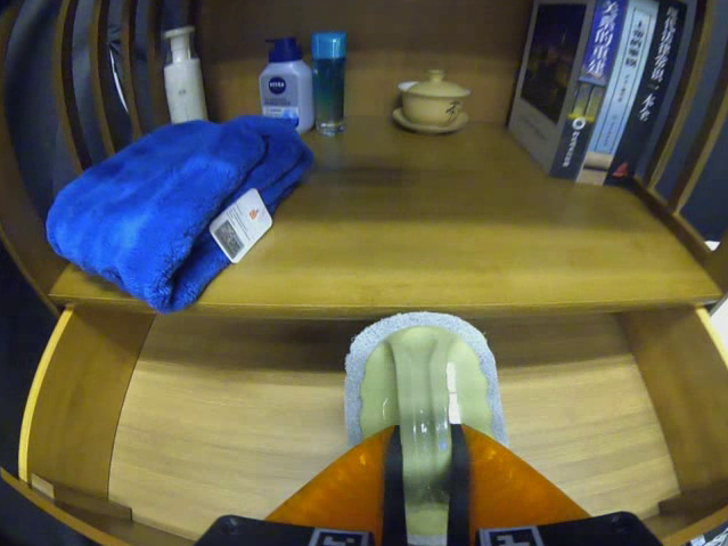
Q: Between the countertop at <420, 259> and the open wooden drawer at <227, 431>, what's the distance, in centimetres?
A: 22.3
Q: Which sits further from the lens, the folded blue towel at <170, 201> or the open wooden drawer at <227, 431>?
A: open wooden drawer
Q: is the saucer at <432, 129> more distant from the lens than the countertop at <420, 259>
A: yes
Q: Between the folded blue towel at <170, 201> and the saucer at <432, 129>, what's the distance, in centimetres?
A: 31.7
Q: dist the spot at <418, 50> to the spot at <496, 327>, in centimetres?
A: 39.9
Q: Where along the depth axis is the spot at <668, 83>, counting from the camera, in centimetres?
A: 22.1
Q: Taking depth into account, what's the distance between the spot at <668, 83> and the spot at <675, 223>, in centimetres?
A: 16.6
